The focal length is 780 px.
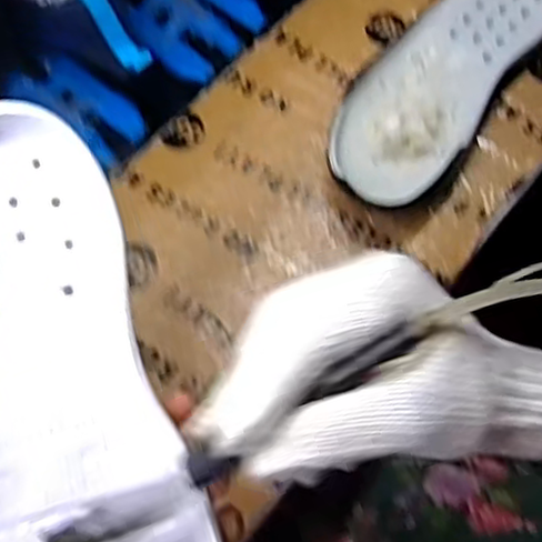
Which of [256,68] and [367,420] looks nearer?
[367,420]

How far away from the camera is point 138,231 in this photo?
0.57m

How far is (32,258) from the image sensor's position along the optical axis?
376 mm

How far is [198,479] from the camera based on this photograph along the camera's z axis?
31.9 cm

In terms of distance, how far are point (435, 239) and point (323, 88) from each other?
0.15m

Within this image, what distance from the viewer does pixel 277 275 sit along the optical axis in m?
0.56

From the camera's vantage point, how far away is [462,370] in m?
0.32

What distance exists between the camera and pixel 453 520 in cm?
59.2

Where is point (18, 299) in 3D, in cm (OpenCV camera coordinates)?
(-11.1, 1.0, 37.0)

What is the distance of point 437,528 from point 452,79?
12.90 inches

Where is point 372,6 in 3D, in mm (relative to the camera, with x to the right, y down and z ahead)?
(83, -216, 609)

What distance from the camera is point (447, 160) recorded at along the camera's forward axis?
537 mm

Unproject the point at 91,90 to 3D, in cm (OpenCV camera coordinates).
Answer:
(-14.8, -15.1, 65.1)

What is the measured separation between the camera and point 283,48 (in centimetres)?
60.5

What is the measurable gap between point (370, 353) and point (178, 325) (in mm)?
259

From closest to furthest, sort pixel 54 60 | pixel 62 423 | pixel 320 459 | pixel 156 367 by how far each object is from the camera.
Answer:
pixel 320 459, pixel 62 423, pixel 156 367, pixel 54 60

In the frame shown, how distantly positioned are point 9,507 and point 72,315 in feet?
0.26

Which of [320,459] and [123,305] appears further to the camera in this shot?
[123,305]

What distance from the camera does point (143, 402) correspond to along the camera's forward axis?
37.0 centimetres

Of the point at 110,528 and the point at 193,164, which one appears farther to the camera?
the point at 193,164

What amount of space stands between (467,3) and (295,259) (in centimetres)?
24.3

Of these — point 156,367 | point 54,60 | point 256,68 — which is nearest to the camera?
point 156,367

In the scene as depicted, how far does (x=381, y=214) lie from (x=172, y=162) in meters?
0.16
